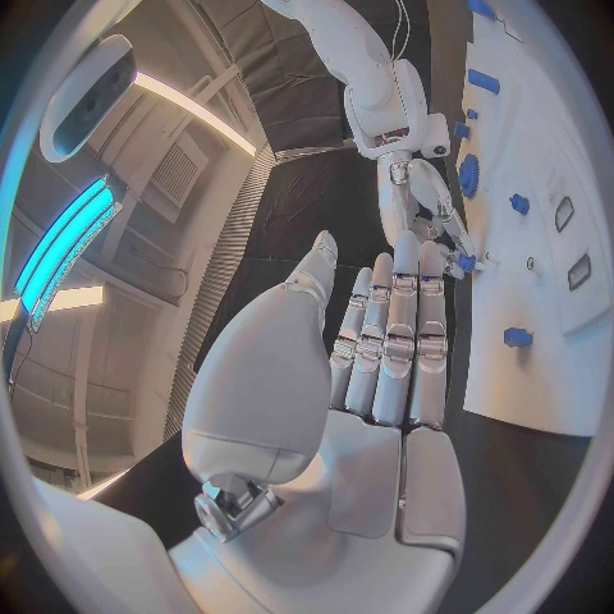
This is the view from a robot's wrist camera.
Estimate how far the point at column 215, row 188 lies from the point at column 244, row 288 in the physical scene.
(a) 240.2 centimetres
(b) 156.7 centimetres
b
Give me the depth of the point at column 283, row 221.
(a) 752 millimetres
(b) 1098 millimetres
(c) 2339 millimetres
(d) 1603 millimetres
b
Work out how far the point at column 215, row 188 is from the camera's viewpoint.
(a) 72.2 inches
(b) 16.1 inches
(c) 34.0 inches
a
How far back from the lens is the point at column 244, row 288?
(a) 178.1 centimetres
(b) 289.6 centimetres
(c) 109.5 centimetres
c
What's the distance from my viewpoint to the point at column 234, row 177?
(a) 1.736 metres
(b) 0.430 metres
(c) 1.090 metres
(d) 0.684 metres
a
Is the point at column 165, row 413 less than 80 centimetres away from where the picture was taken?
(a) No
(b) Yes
a
